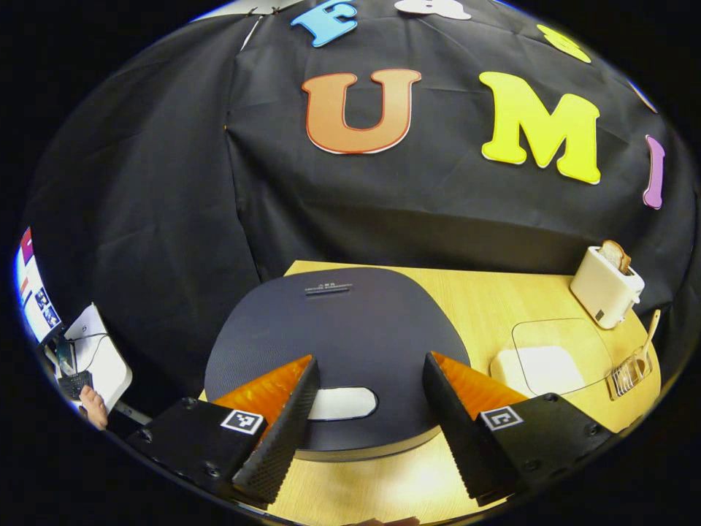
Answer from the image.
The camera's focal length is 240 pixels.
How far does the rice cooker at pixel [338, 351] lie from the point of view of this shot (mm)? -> Approximately 163mm.
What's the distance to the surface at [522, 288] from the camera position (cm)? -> That's 47.0cm.
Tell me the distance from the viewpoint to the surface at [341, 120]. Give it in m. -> That's 0.454m.
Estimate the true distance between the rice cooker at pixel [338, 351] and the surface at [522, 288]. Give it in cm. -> Estimated: 54.2cm.
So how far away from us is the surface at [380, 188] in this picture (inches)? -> About 20.3in from the camera.
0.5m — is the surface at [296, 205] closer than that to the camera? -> No
